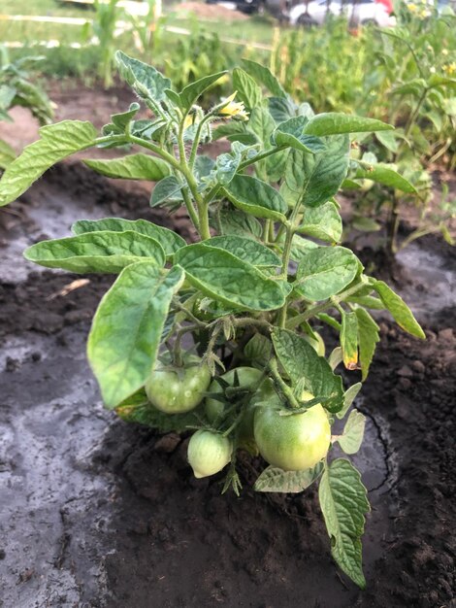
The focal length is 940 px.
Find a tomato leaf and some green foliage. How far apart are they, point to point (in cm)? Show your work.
Tomato leaf: at (130, 329), depth ≈ 51.3 cm
Green foliage: at (344, 515), depth ≈ 67.3 cm
Gap across the image ≈ 19.4 cm
Depth gap = 67.3 - 51.3 = 16.0 cm
Straight-line distance = sqrt(gap across the image^2 + depth gap^2) = sqrt(19.4^2 + 16.0^2) = 25.1 cm
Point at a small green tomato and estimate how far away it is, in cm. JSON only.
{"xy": [292, 436], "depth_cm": 60.8}
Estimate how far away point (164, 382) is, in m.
0.652
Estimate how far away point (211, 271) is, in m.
0.551
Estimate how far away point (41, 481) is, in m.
0.790
